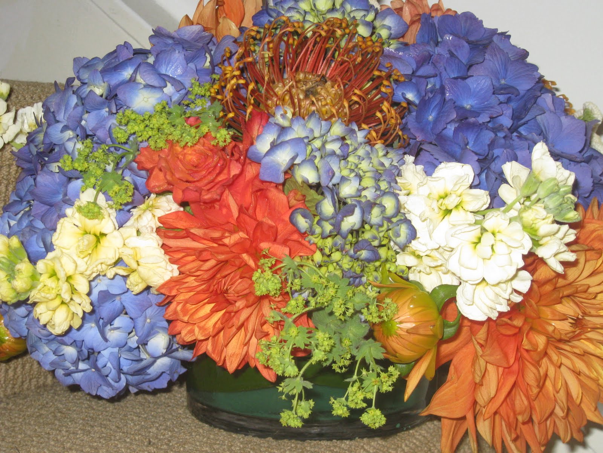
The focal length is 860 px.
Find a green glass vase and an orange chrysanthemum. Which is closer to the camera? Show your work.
Green glass vase: pixel (266, 404), depth ≈ 54.8 cm
Orange chrysanthemum: pixel (230, 268), depth ≈ 47.9 cm
Comparison: 47.9 < 54.8
Closer: orange chrysanthemum
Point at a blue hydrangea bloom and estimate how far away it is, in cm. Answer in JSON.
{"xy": [107, 342], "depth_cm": 52.8}
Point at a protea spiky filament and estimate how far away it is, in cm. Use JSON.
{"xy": [313, 77], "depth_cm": 52.6}
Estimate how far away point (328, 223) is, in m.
0.470
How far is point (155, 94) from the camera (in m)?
0.512
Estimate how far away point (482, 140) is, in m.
0.494
